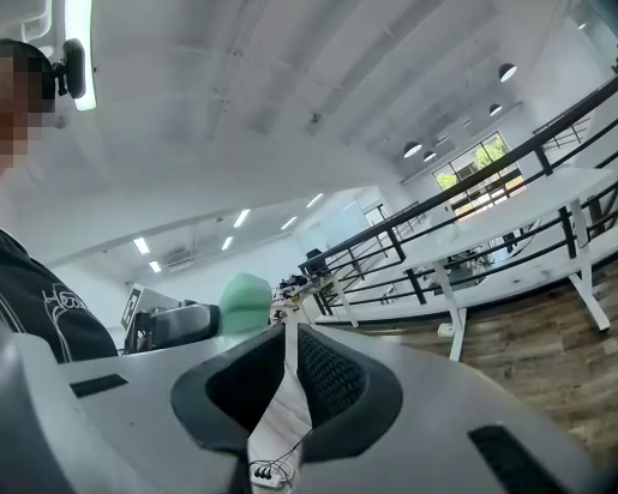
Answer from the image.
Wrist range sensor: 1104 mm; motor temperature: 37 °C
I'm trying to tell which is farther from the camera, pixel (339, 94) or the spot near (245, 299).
pixel (339, 94)

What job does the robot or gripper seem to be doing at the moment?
No clear task is under way, as the gripper doesn't appear to be holding anything while a person stands close by.

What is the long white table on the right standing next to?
It stands next to a dark metal railing.

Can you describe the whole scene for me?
This is a tilted, wide-angle view of a bright indoor space with white walls, a high white ceiling and a wood-look floor. A grey device with a dark recess fills the foreground, and a person in a dark top is partly visible on the left. On the right, a white table stands by a dark railing, with hanging lamps and windows beyond.

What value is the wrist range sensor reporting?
1104 mm

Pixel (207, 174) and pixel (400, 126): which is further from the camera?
pixel (400, 126)

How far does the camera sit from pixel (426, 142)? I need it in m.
about 6.37 m

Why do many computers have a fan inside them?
The fan moves air over hot parts such as the processor to keep them from overheating.

